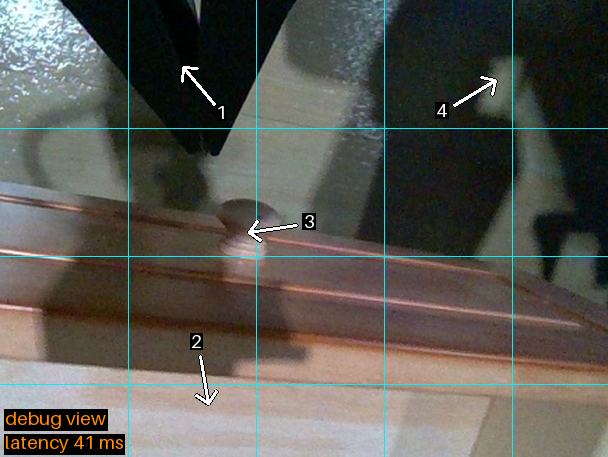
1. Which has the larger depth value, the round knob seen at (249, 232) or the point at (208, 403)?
the point at (208, 403)
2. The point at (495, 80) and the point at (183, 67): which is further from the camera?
the point at (495, 80)
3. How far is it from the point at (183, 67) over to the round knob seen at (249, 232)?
approx. 5 in
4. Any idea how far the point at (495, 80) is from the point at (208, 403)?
approx. 20 in
